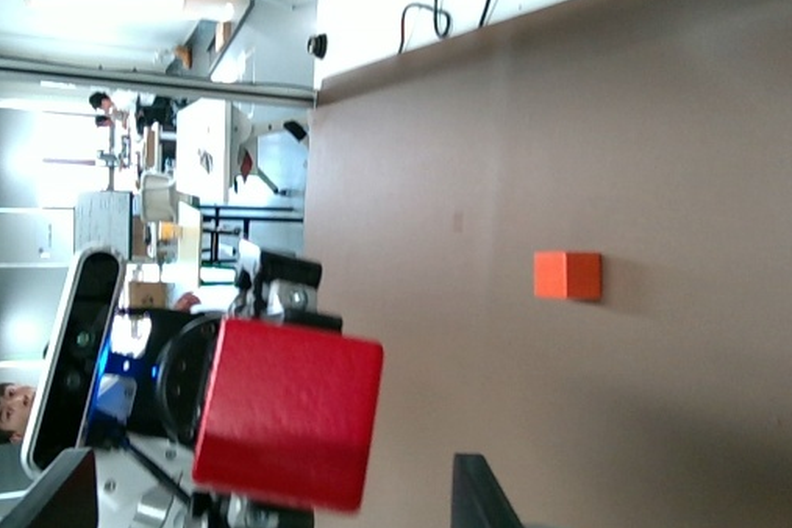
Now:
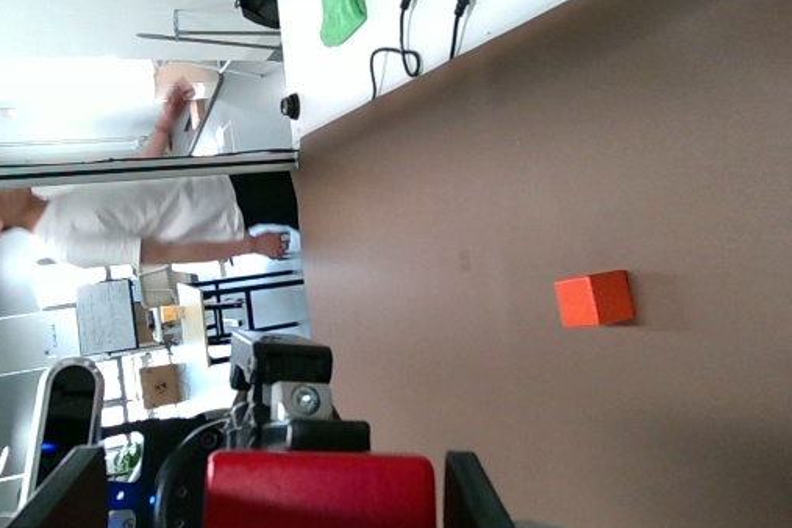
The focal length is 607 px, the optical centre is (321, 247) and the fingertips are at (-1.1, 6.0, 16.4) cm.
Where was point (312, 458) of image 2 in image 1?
[298, 333]
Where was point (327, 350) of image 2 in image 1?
[318, 267]
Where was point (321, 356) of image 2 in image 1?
[313, 269]
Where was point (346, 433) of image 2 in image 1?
[321, 327]
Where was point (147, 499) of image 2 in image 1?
[150, 370]
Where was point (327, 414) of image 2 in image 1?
[312, 310]
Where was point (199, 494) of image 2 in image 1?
[196, 368]
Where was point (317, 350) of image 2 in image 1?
[311, 264]
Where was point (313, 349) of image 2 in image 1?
[307, 263]
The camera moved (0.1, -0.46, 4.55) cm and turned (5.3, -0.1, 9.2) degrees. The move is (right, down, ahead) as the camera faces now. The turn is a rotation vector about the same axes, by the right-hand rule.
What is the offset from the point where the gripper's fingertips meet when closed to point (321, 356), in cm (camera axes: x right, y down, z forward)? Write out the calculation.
Match in image 1: (313, 269)
Lens distortion: small
With the camera's turn undone = (313, 269) rotated by (-5.3, 0.1, -9.2) degrees = (322, 326)
Parallax in y = 326 - 356 = -30 px
Pixels from centre = 326 - 247 = 79 px
Depth = (focal length × move down - pixels from centre × move ahead) / parallax = (607 × (-0.46) - 79 × 4.55) / (-30) = (-279.22 - 359.45) / (-30) = -638.67 / (-30) = 21.3 cm
Right of the camera = (x - centre x) × depth / focal length = (321 - 321) × 21.3 / 607 = 0.0 cm
Down from the camera = (y - centre y) × depth / focal length = (356 - 247) × 21.3 / 607 = 3.8 cm
From the fingertips = (right, down, depth) - fingertips = (0.0, 3.8, 21.3) - (-1.1, 6.0, 16.4) = (1.1, -2.2, 4.9) cm
If I closed now, would that point be between the fingertips? no
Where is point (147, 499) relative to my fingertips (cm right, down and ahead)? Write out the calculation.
Match in image 1: (150, 370)
Lens distortion: small
With the camera's turn undone = (150, 370) rotated by (-5.3, 0.1, -9.2) degrees = (174, 456)
Parallax in y = 456 - 499 = -43 px
Pixels from centre = 456 - 247 = 209 px
Depth = (focal length × move down - pixels from centre × move ahead) / parallax = (607 × (-0.46) - 209 × 4.55) / (-43) = (-279.22 - 950.95) / (-43) = -1230.17 / (-43) = 28.6 cm
Right of the camera = (x - centre x) × depth / focal length = (147 - 321) × 28.6 / 607 = -8.2 cm
Down from the camera = (y - centre y) × depth / focal length = (499 - 247) × 28.6 / 607 = 11.9 cm
From the fingertips = (right, down, depth) - fingertips = (-8.2, 11.9, 28.6) - (-1.1, 6.0, 16.4) = (-7.1, 5.9, 12.2) cm
If I closed now, would that point be between the fingertips? no
